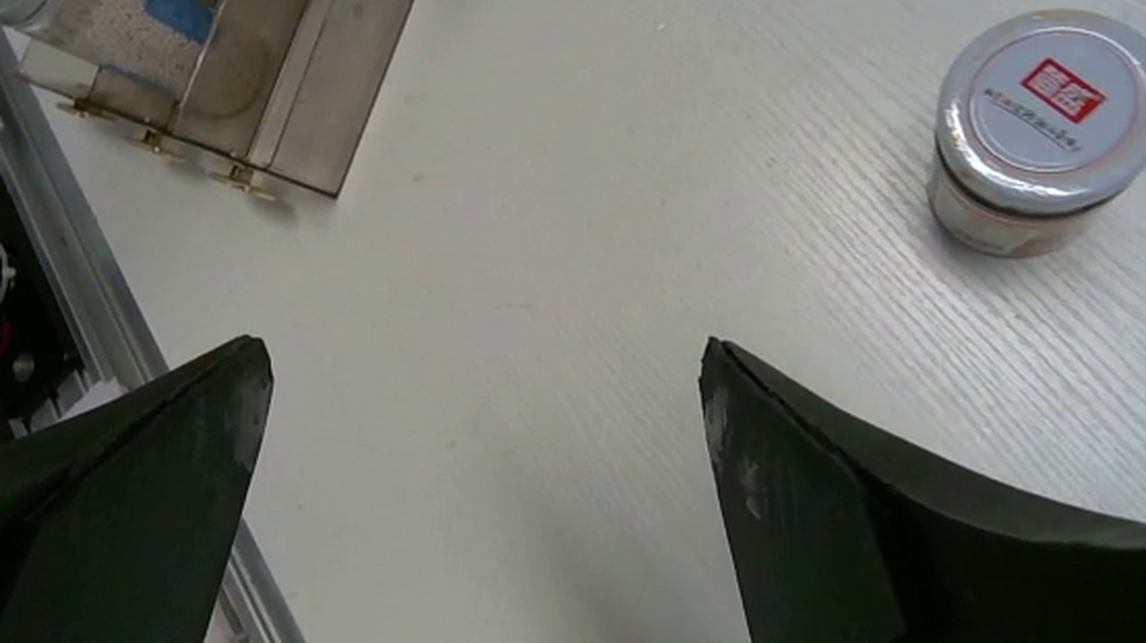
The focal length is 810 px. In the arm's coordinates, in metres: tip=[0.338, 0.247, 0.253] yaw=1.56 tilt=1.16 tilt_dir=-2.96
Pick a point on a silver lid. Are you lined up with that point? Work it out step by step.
Silver lid: pixel (1053, 110)
Spot straight below the gripper: (722, 418)
Error right in the image ≈ 0.122 m
Error up in the image ≈ 0.084 m
Image right, in the arm's axes = (cos(yaw), sin(yaw)) = (cos(1.56), sin(1.56)) = (0.011, 1.000)
Image up, in the arm's axes = (-sin(yaw), cos(yaw)) = (-1.000, 0.011)
Move = error right × image right + error up × image up = 0.122 × (0.011, 1.000) + 0.084 × (-1.000, 0.011) = (-0.083, 0.123) m
Target = tip + move = (0.338, 0.247) + (-0.083, 0.123) = (0.255, 0.370) m
Distance to move = √((-0.083)² + 0.123²) = 0.148 m
Lined up (within 0.02 m)? 0.148 ≥ 0.02, so no
